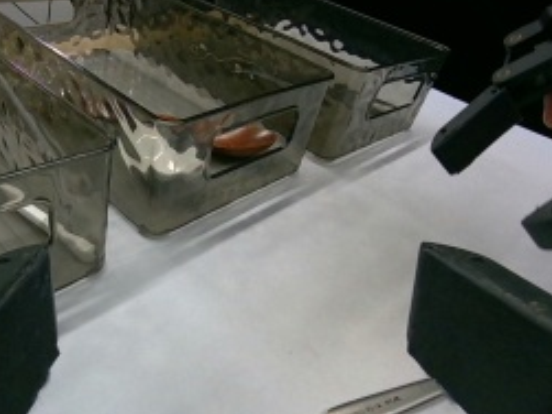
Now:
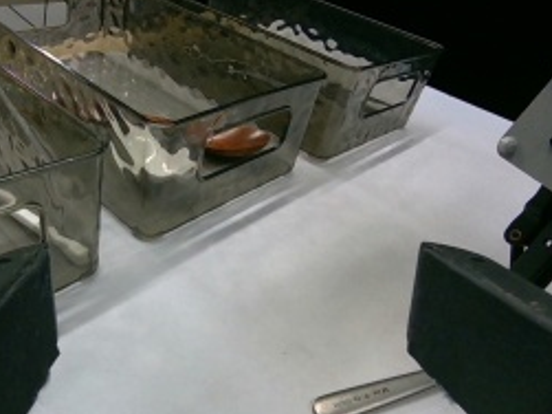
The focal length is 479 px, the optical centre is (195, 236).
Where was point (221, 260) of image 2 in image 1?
[226, 259]
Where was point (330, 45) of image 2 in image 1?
[337, 45]
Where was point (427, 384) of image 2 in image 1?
[437, 391]
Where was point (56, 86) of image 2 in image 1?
[64, 83]
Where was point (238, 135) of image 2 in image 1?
[244, 135]
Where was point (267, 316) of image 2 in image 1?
[272, 315]
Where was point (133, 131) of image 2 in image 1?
[140, 128]
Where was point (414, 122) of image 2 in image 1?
[419, 124]
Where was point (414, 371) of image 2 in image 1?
[424, 377]
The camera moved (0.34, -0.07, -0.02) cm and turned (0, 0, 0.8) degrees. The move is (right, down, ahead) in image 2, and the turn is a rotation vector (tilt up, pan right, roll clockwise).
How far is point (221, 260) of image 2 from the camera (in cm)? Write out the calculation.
In image 1: (226, 259)
Lens distortion: small
Corrected for the turn = (226, 259) rotated by (0, 0, -0.8) degrees = (226, 259)
Disparity in x = 226 - 221 = 5 px, too small to triangulate
Estimated depth ≈ 27.6 cm
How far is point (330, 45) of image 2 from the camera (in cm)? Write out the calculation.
In image 1: (337, 45)
Lens distortion: small
Corrected for the turn = (337, 45) rotated by (0, 0, -0.8) degrees = (334, 43)
Disparity in x = 334 - 330 = 4 px, too small to triangulate
Estimated depth ≈ 49.3 cm
